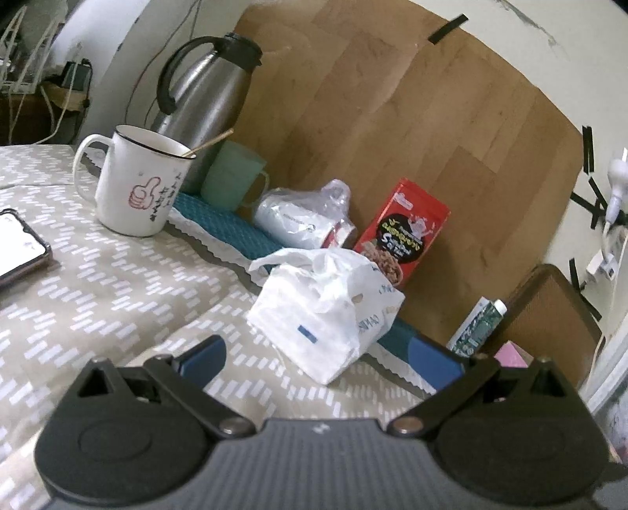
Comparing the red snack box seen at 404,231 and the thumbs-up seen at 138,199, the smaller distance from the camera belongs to the thumbs-up.
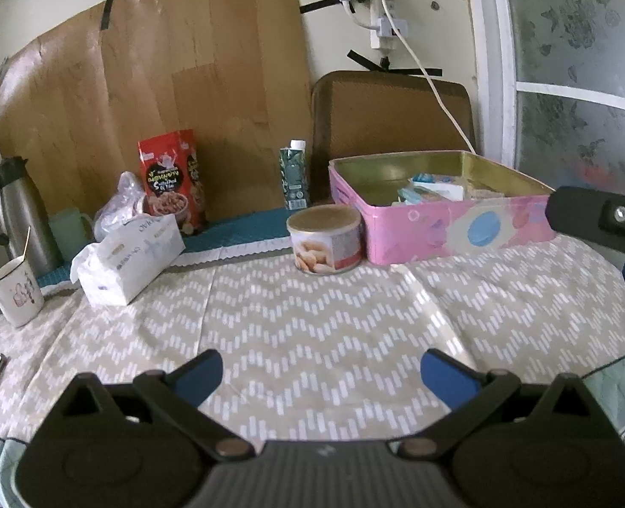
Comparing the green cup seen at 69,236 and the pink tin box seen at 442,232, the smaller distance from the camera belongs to the pink tin box.
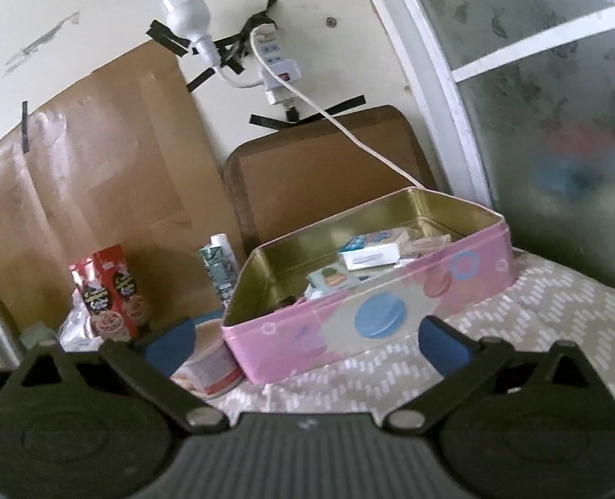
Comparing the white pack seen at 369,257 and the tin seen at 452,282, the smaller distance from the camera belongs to the tin.
